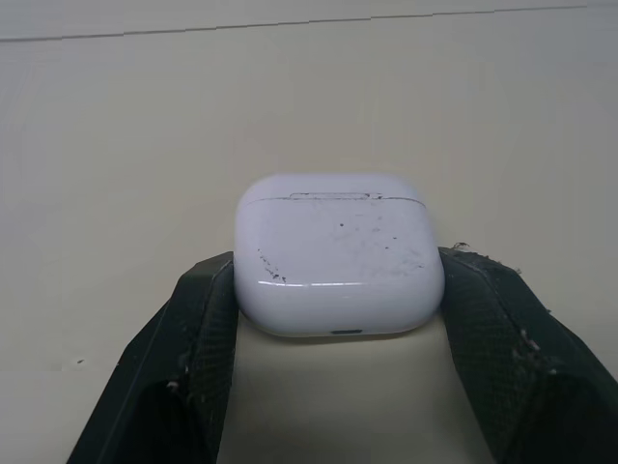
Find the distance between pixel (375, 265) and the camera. Depth: 8.3 cm.
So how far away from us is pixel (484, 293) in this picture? Its depth is about 7.4 cm.
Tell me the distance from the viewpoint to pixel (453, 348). Maybe 8.6 cm.
